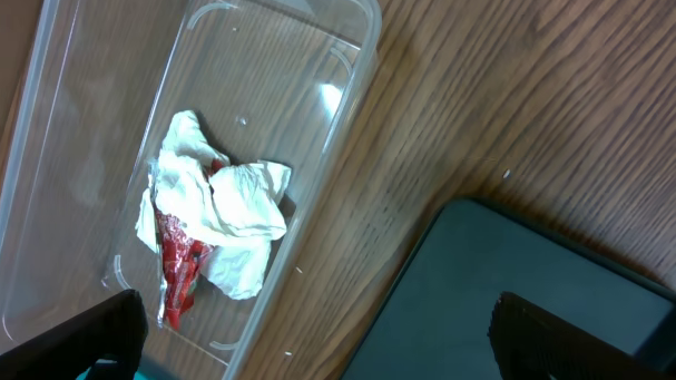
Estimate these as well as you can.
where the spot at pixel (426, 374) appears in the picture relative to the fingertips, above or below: Below.
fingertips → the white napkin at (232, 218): 18 cm.
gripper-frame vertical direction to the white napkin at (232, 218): Down.
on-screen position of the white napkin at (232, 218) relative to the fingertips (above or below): Above.
